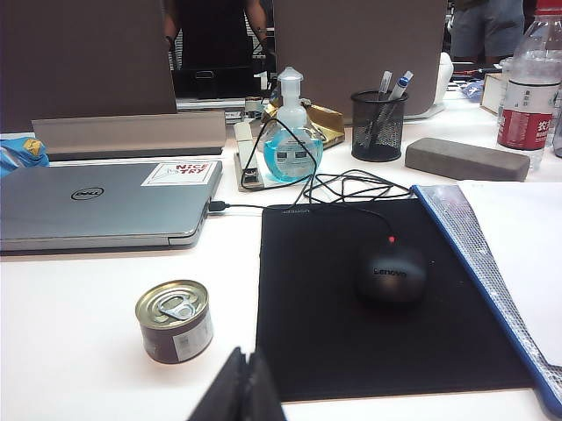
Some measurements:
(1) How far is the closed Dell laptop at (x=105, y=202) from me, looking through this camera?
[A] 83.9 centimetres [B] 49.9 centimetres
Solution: B
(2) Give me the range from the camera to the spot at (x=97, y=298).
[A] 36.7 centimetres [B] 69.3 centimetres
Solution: A
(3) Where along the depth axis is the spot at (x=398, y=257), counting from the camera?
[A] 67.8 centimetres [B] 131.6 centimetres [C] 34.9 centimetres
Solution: C
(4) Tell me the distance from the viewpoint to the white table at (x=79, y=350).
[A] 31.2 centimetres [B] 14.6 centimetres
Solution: A
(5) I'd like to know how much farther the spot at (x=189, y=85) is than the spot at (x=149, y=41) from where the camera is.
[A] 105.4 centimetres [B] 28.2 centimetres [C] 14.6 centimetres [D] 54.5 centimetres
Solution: A
